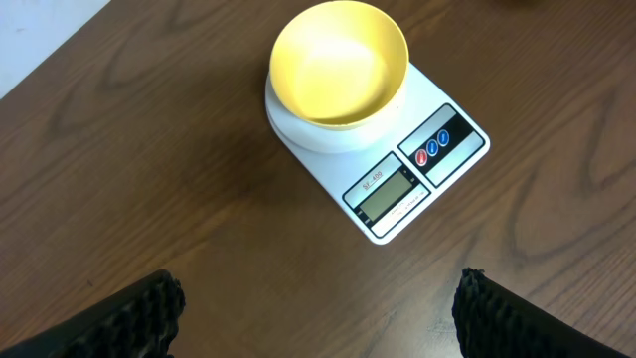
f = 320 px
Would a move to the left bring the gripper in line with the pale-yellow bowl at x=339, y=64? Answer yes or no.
No

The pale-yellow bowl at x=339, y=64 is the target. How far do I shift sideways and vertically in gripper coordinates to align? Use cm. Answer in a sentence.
To center the pale-yellow bowl at x=339, y=64 on the tool axis, the gripper moves 2 cm to the right and 3 cm up.

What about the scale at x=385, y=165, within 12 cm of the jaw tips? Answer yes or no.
No

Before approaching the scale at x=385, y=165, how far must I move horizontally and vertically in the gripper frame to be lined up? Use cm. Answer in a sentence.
To center the scale at x=385, y=165 on the tool axis, the gripper moves 6 cm to the right and 5 cm down.

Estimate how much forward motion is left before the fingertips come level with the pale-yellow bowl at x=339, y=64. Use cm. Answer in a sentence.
The axial distance from the jaws to the pale-yellow bowl at x=339, y=64 is 27 cm.

